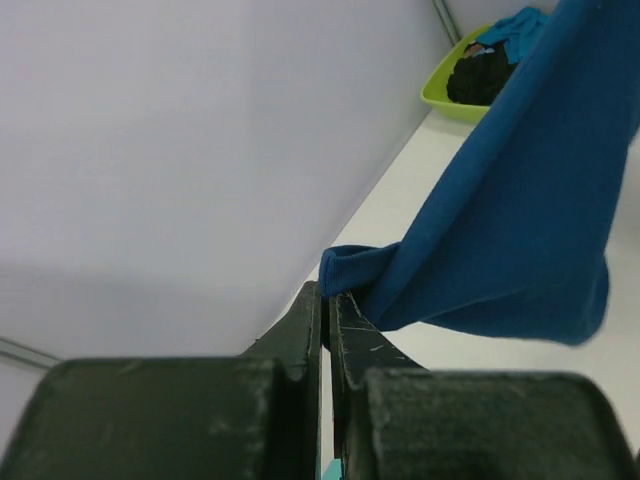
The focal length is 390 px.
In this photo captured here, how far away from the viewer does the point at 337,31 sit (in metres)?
0.888

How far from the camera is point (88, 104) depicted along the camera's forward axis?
2.171 ft

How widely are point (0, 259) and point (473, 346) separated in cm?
80.5

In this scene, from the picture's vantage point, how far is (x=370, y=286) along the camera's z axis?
14.6cm

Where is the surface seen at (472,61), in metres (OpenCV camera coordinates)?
(0.359, -0.436, 0.943)

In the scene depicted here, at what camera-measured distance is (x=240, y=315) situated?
3.082ft

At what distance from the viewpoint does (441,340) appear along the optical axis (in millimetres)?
687

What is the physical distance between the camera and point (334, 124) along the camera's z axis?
946 millimetres

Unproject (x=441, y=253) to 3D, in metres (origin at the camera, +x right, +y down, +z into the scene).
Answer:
(0.046, 0.005, 0.156)

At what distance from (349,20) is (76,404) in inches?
39.87

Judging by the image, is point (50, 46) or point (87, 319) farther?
point (87, 319)

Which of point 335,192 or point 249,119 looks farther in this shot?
point 335,192

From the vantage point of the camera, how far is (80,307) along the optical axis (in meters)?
0.738

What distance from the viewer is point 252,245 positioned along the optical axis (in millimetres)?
910

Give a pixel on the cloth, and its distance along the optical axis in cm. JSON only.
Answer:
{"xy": [501, 219], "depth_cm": 16.5}

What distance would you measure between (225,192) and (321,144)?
262 millimetres

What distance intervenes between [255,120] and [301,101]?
4.78 inches

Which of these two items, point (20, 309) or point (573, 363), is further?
point (20, 309)
